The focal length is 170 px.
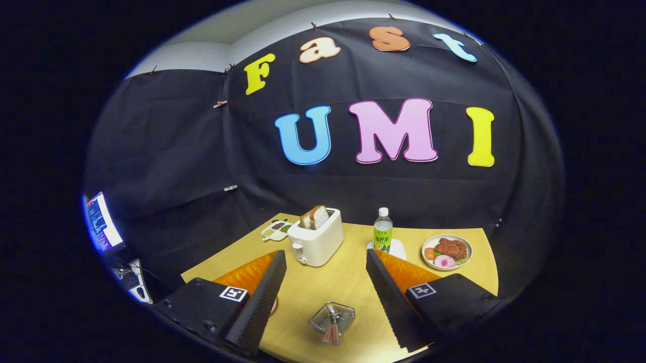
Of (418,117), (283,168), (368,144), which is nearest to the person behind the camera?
(418,117)

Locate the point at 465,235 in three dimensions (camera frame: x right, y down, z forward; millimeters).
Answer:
(595, 233, 500)

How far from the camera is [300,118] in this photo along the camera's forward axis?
0.751 m

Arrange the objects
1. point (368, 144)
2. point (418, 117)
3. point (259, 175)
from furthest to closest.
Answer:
point (259, 175) → point (368, 144) → point (418, 117)

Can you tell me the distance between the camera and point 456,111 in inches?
17.10

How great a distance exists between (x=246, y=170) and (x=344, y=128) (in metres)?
0.786

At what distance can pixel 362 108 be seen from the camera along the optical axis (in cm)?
60.8

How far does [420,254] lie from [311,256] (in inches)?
15.59

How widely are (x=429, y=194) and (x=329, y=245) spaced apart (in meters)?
0.484

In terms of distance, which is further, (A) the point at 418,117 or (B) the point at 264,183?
(B) the point at 264,183

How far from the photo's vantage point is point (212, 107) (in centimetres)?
88.9

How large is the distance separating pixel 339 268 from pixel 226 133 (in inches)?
48.49

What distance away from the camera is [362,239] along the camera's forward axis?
0.676 m

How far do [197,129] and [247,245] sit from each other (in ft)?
3.171

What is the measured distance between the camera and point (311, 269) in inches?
20.72

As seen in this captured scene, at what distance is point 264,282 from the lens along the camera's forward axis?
0.280 feet

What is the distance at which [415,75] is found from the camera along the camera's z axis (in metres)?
0.444

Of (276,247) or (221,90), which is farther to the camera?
(221,90)

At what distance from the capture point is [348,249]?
0.618 meters

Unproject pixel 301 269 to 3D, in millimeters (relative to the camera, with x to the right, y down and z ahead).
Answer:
(-96, 341, 528)

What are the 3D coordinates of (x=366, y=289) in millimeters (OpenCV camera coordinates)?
(114, 345, 396)

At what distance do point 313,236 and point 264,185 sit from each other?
71.3cm
